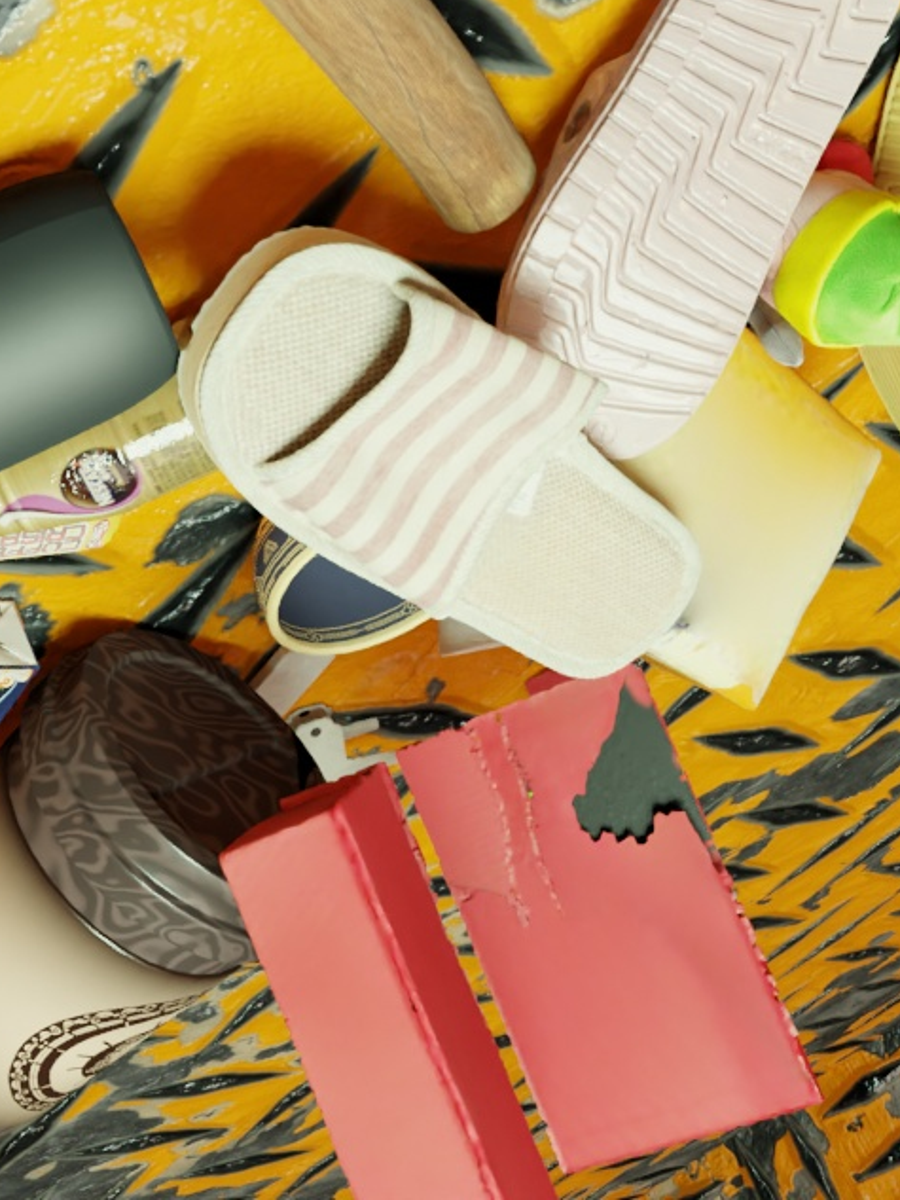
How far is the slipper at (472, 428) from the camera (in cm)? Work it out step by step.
Opposite edges: (201, 305), (683, 612)
Actual size across the line of sight ≈ 20.9 cm
Apparent size = √((683 − 201)² + (612 − 305)²) = 571 px
Focal length ≈ 1740 px
Distance from the camera = focal length × actual size / apparent size = 1740 × 20.9 / 571 = 63.7 cm
